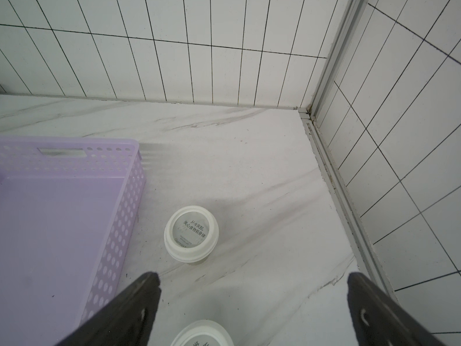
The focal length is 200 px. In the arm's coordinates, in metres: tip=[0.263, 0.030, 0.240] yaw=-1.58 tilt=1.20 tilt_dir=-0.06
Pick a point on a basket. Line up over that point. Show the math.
Basket: pixel (62, 189)
Where the gripper would land: (230, 330)
Gap right in the picture ≈ -0.318 m
Gap up in the picture ≈ 0.181 m
Picture right, in the arm's axes = (cos(yaw), sin(yaw)) = (cos(-1.58), sin(-1.58)) = (-0.009, -1.000)
Picture up, in the arm's axes = (-sin(yaw), cos(yaw)) = (1.000, -0.009)
Move = gap right × picture right + gap up × picture up = -0.318 × (-0.009, -1.000) + 0.181 × (1.000, -0.009) = (0.184, 0.316) m
Goal = tip + move = (0.263, 0.030) + (0.184, 0.316) = (0.447, 0.346) m
Distance to move = √(0.184² + 0.316²) = 0.366 m
Lined up before the move (within 0.02 m)? 0.366 ≥ 0.02, so no
